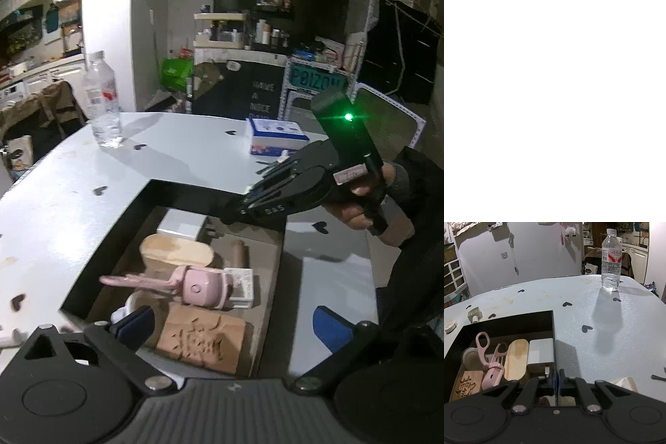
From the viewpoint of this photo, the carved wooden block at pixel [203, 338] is 8 inches away.
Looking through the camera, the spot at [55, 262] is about 12 inches away.
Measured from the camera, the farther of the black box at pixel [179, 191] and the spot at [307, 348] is the black box at pixel [179, 191].
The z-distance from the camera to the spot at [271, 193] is 10 inches.
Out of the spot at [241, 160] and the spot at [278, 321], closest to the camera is the spot at [278, 321].
